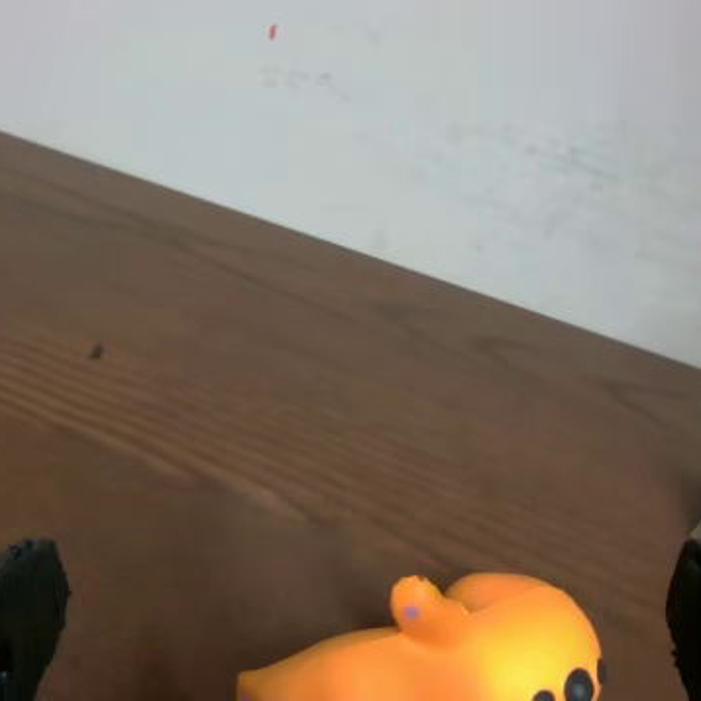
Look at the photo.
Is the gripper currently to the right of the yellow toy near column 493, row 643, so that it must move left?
No
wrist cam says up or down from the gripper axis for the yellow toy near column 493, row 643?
down
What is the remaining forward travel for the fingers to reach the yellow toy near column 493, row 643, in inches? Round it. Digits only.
3
